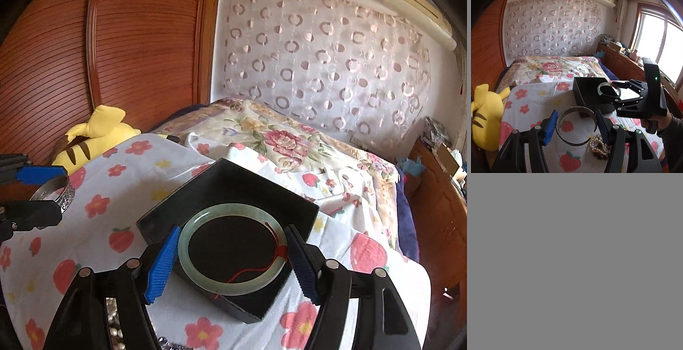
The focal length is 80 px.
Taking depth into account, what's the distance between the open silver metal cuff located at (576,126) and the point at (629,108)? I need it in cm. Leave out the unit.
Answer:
14.5
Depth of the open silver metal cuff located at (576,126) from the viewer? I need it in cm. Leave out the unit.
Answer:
21.0
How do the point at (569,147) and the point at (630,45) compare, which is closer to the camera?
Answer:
point at (569,147)
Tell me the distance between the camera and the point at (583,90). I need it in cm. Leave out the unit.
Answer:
31.3
